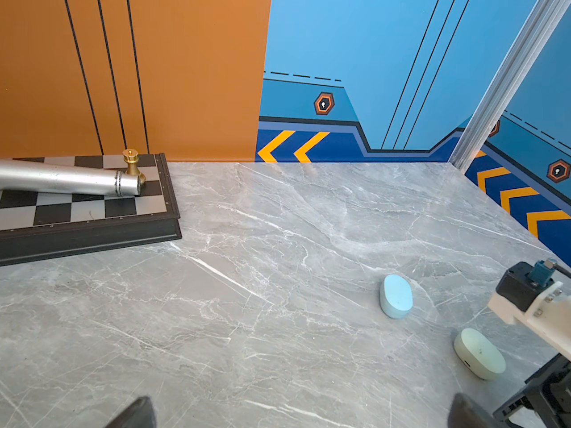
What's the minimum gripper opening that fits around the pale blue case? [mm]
47 millimetres
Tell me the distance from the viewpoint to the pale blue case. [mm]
410 millimetres
